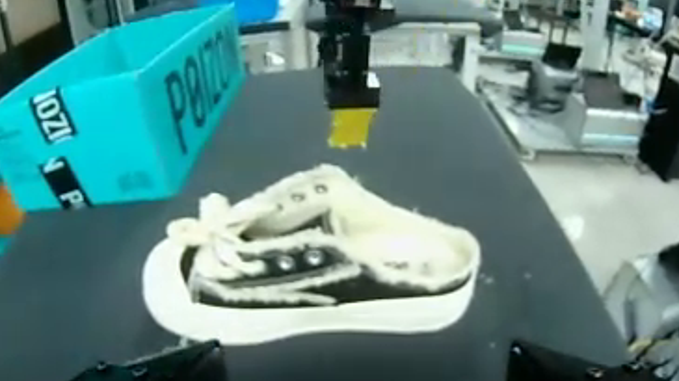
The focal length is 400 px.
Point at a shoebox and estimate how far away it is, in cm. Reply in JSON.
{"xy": [112, 125], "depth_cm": 35.0}
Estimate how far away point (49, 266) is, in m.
0.332
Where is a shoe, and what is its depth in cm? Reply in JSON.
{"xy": [313, 255], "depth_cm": 23.2}
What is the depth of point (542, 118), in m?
2.016
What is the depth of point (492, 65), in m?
2.852
